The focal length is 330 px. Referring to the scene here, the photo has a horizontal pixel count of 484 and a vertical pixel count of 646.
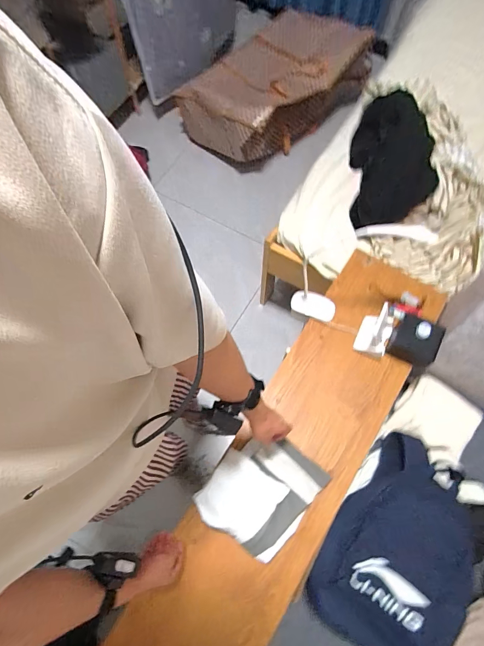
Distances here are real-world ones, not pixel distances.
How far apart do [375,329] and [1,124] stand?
2.796ft

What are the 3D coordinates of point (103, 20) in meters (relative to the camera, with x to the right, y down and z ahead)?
(-0.690, -1.455, 2.091)

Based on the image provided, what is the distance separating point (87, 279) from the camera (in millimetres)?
180

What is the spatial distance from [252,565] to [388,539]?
334mm

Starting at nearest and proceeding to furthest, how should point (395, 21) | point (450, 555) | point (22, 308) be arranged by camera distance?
1. point (22, 308)
2. point (450, 555)
3. point (395, 21)

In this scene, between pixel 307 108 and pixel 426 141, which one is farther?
pixel 307 108

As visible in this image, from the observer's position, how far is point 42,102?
160mm

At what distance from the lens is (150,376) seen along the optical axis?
0.424 metres

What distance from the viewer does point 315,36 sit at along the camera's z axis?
2016mm

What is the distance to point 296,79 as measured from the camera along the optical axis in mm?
2009

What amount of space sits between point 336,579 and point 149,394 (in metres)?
0.631

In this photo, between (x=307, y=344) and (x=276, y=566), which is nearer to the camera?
(x=276, y=566)

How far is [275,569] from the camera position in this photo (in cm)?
64.6

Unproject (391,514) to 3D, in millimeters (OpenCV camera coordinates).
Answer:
(375, 486, 733)

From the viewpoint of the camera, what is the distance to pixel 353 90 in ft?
6.634

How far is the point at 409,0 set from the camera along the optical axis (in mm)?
2152

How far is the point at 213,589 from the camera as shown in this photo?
2.105ft

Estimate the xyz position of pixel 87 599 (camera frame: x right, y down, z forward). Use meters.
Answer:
(-0.214, 0.390, 0.403)

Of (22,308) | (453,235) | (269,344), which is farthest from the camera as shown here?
(269,344)

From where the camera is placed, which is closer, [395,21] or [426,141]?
[426,141]

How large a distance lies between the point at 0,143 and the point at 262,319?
1548 mm

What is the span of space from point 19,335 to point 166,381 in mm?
308

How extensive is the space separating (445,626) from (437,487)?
0.315 m
